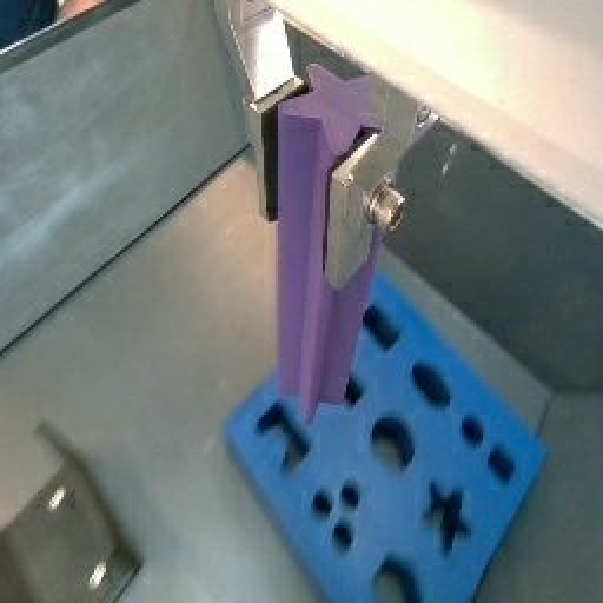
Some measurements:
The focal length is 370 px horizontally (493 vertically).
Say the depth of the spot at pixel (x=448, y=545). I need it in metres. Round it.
roughly 0.33m
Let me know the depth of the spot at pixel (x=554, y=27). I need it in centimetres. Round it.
roughly 6cm
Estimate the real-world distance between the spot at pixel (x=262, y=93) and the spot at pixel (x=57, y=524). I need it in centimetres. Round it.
roughly 39cm
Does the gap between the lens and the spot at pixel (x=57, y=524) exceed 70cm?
nope
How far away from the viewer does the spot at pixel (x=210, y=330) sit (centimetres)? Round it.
roughly 46cm
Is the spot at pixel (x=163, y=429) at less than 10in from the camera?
nope
